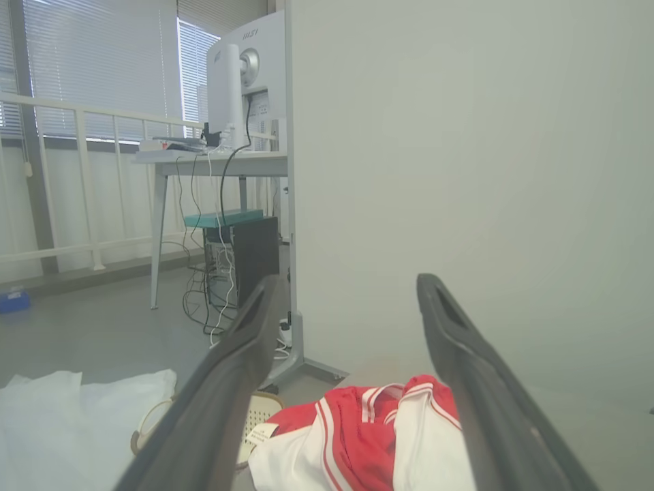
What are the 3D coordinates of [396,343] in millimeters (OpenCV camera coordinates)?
(194, 275, 908)

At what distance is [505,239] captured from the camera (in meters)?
0.709

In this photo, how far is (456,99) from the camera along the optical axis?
72.9 centimetres

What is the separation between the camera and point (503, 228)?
0.708 meters

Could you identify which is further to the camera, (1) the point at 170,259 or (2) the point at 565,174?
(1) the point at 170,259

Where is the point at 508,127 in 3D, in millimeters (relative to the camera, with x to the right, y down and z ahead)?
(379, -247, 676)

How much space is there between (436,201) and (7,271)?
241.9 cm

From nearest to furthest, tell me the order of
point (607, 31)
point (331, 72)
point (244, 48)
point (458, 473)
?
point (458, 473) < point (607, 31) < point (331, 72) < point (244, 48)

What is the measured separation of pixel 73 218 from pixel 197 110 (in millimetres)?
1115

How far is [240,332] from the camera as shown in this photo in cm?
8.1

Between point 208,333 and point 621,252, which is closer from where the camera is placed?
point 621,252

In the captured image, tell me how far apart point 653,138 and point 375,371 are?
0.646 metres

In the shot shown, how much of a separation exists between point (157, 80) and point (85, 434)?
7.626 feet

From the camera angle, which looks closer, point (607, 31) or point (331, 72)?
point (607, 31)

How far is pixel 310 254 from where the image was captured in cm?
104.5

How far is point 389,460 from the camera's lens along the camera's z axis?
0.287 metres

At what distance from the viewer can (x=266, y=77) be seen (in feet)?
3.932

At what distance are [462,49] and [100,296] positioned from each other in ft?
7.672

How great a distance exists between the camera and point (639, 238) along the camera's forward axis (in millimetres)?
568

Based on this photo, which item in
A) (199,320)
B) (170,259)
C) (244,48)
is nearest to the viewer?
(244,48)

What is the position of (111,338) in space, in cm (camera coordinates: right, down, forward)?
(-97.5, 42.3, 154.6)

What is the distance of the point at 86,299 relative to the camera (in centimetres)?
206.7

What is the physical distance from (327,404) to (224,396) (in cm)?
34.6
